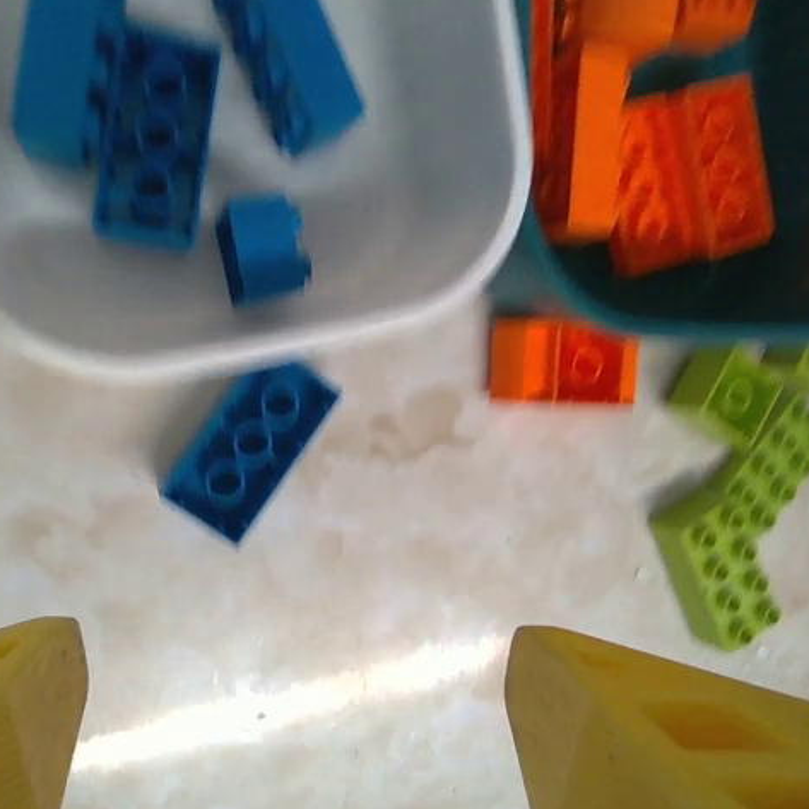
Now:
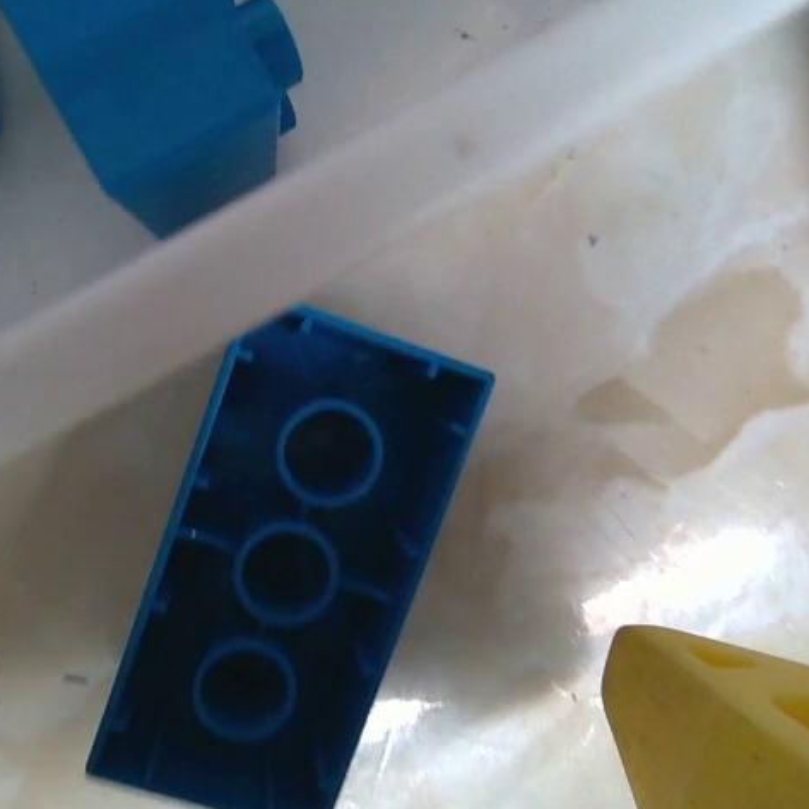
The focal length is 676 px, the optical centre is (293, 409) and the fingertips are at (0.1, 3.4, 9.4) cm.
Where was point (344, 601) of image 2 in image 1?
[267, 465]
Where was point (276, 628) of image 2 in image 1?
[243, 467]
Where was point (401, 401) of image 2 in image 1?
[308, 393]
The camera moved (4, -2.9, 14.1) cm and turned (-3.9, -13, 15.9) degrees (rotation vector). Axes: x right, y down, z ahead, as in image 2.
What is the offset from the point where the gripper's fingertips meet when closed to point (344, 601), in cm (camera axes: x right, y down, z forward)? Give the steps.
In image 1: (267, 465)
Lens distortion: small
Without the rotation = (267, 465) rotated by (3.9, 13, -15.9) degrees = (430, 403)
Disparity in y = 403 - 601 = -198 px
Pixels from centre = 403 - 409 = -6 px
Depth = (focal length * move down - pixels from centre * move ahead) / disparity = (676 * (-2.9) - (-6) * 14.1) / (-198) = (-1960.4 - (-84.6)) / (-198) = -1875.8 / (-198) = 9.5 cm
Right of the camera = (x - centre x) * depth / focal length = (344 - 293) * 9.5 / 676 = 0.7 cm
Down from the camera = (y - centre y) * depth / focal length = (601 - 409) * 9.5 / 676 = 2.7 cm
Offset = (right, down, depth) - fingertips = (0.7, 2.7, 9.5) - (0.1, 3.4, 9.4) = (0.6, -0.7, 0.1) cm
Between the fingers? yes
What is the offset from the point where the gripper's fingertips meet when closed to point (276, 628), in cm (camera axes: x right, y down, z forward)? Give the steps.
In image 1: (243, 467)
Lens distortion: small
Without the rotation = (243, 467) rotated by (3.9, 13, -15.9) degrees = (407, 412)
Disparity in y = 412 - 628 = -216 px
Pixels from centre = 412 - 409 = 3 px
Depth = (focal length * move down - pixels from centre * move ahead) / disparity = (676 * (-2.9) - 3 * 14.1) / (-216) = (-1960.4 - 42.3) / (-216) = -2002.7 / (-216) = 9.3 cm
Right of the camera = (x - centre x) * depth / focal length = (276 - 293) * 9.3 / 676 = -0.2 cm
Down from the camera = (y - centre y) * depth / focal length = (628 - 409) * 9.3 / 676 = 3.0 cm
Offset = (right, down, depth) - fingertips = (-0.2, 3.0, 9.3) - (0.1, 3.4, 9.4) = (-0.3, -0.4, -0.1) cm
Between the fingers? yes
